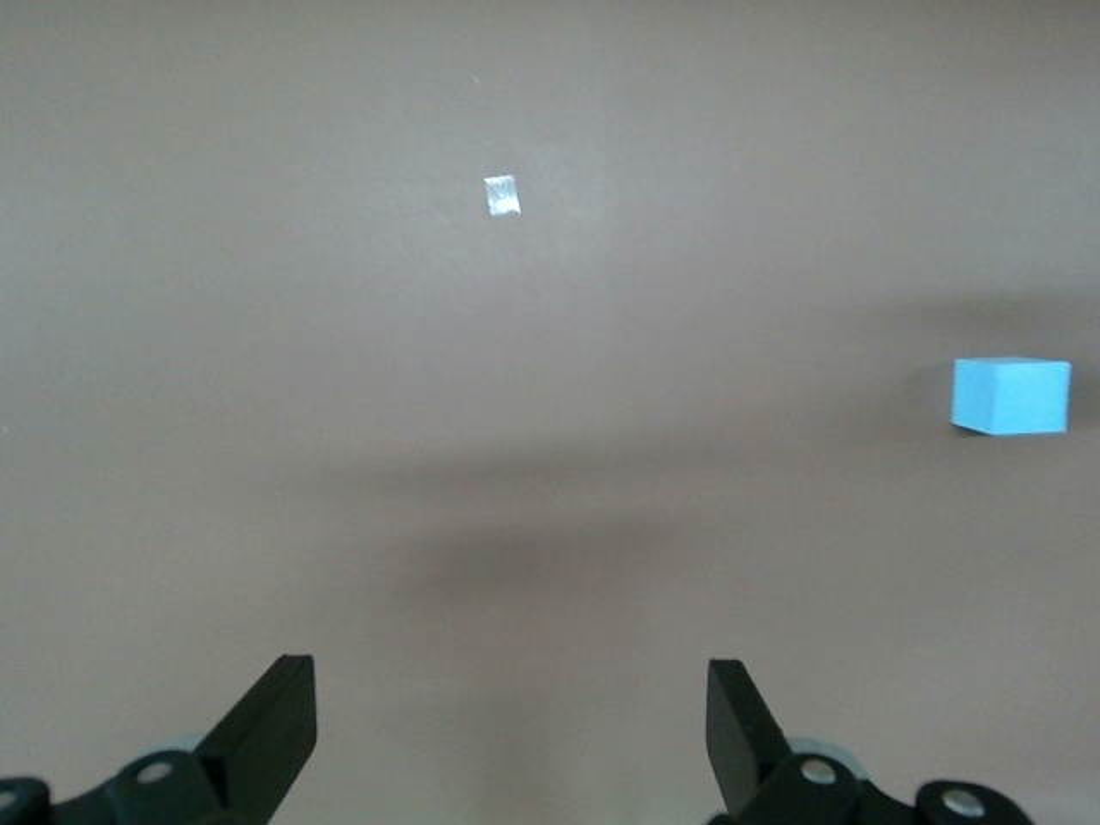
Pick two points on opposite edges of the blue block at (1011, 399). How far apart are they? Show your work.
True size ≈ 6.3 cm
Edges: (1011, 358), (1011, 433)
Size in pixels = 433 - 358 = 75 px
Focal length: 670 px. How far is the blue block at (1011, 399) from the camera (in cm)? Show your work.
Distance from the camera = focal length × true size / size in pixels = 670 × 6.3 / 75 = 56.3 cm
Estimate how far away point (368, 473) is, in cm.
59.1
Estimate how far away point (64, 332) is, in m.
0.560
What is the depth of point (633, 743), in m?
0.648
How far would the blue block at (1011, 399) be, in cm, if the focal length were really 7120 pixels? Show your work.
Distance from the camera = focal length × true size / size in pixels = 7120 × 6.3 / 75 = 598.1 cm
